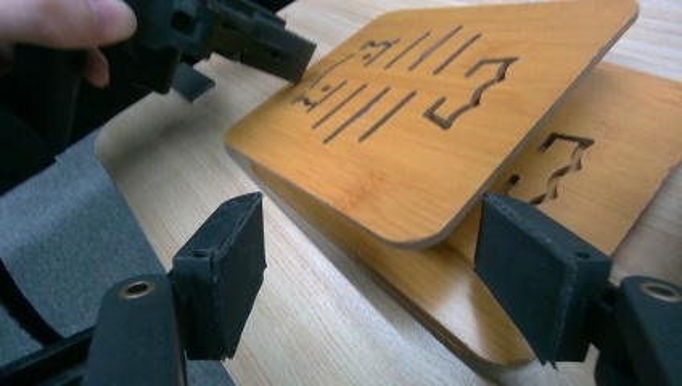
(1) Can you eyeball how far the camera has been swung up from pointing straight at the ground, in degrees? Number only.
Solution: 36
